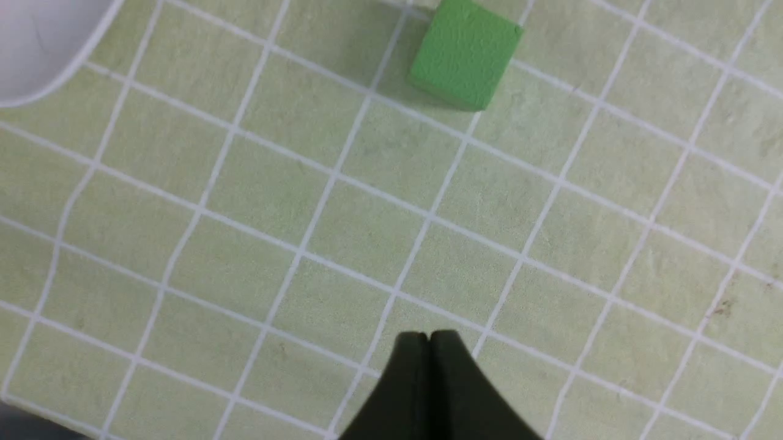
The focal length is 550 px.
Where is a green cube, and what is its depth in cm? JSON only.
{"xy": [471, 38], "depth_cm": 21.9}
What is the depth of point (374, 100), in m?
0.255
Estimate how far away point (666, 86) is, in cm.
26.0
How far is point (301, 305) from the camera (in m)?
0.266
